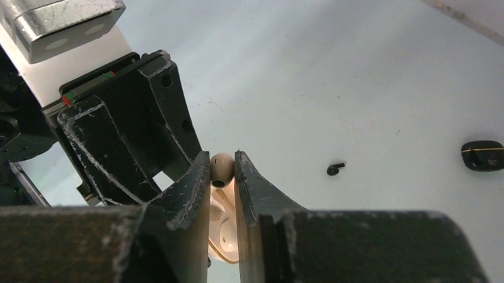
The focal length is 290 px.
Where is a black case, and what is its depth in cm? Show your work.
Position in the image: (481, 155)
Edges: (482, 140), (482, 171)
Size in pixels = 171 - 140 = 31 px
True size ≈ 4.5 cm
Depth = focal length × true size / size in pixels = 290 × 4.5 / 31 = 42.1 cm
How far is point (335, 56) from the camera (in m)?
0.497
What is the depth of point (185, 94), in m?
0.503
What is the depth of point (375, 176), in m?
0.429
